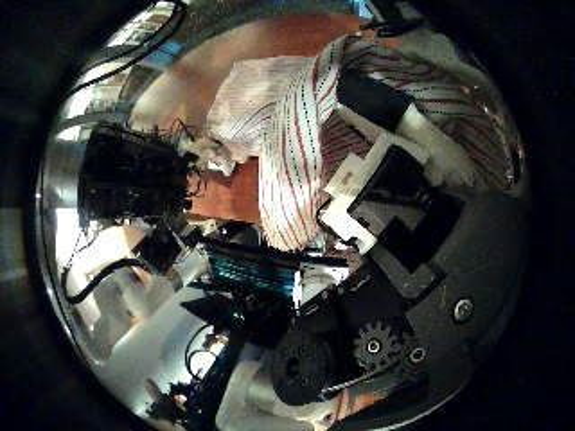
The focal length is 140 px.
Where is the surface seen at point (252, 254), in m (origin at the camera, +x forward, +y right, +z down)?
(0.391, -0.093, 0.127)

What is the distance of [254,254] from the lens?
391mm

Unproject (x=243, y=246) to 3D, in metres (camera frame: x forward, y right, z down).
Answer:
(0.420, -0.129, 0.113)

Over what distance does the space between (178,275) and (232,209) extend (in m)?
0.309

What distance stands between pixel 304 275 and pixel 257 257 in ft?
0.476

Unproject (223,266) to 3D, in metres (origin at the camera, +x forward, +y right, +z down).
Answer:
(0.440, -0.213, 0.196)

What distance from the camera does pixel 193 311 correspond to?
325 millimetres

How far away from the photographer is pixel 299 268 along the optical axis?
351 mm

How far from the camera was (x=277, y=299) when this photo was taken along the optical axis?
0.406 metres

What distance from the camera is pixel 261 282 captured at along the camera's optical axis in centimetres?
40.8

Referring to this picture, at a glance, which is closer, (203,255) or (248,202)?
(248,202)

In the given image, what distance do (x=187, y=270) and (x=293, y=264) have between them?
358 millimetres

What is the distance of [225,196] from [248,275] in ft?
0.895

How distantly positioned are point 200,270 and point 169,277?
0.397ft

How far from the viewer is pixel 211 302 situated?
0.434 m

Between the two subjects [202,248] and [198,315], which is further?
[202,248]

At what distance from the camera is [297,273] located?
1.158ft

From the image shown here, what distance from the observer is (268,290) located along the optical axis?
0.407 metres

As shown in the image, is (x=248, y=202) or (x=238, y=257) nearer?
(x=248, y=202)

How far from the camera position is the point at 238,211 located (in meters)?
0.303

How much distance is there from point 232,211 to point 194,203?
136 mm
